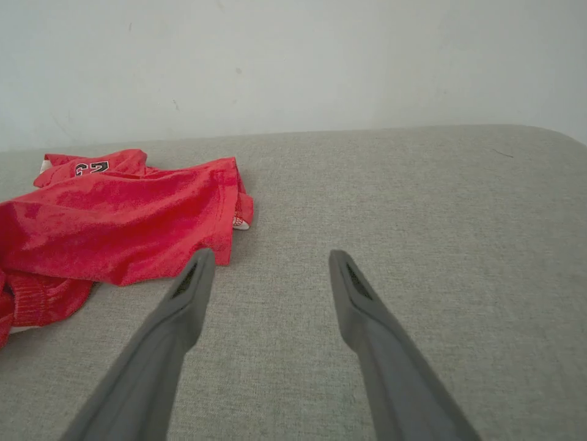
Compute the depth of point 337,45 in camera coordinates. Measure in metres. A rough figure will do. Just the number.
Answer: 0.44
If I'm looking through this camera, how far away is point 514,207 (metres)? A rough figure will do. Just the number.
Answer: 0.27
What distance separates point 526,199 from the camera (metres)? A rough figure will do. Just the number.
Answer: 0.28
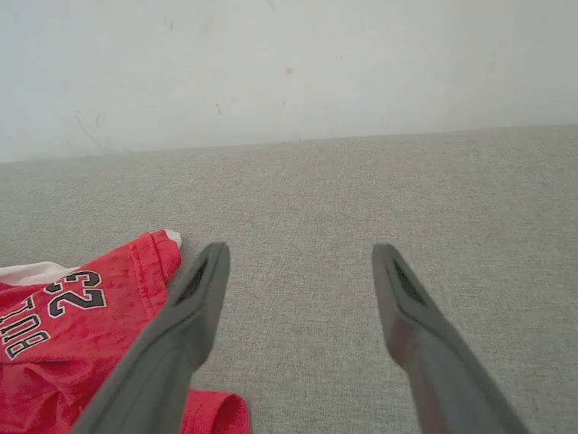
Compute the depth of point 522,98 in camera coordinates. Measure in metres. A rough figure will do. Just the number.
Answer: 0.49
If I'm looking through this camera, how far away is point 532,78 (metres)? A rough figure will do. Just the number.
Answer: 0.47
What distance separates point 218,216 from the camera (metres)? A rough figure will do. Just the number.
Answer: 0.34
